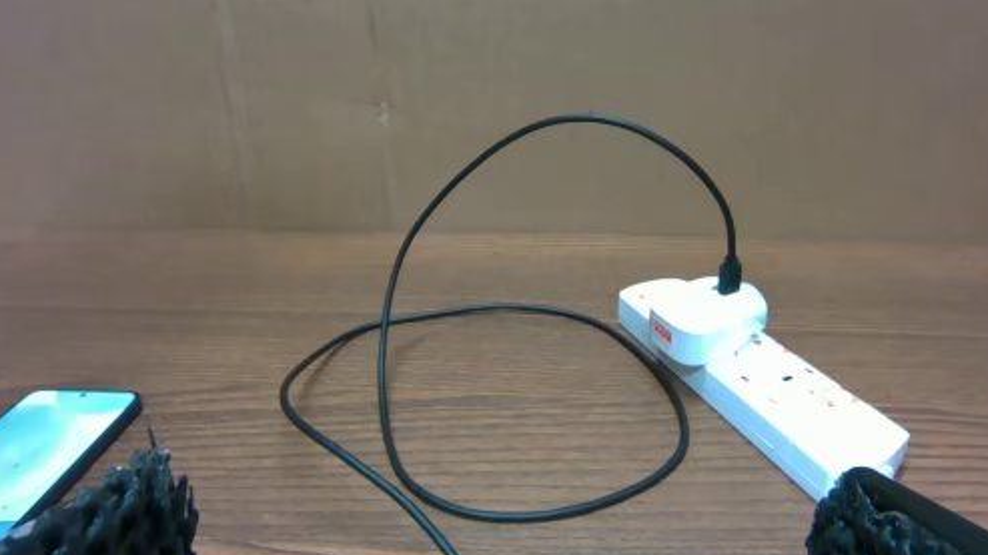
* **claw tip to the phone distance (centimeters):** 37.8
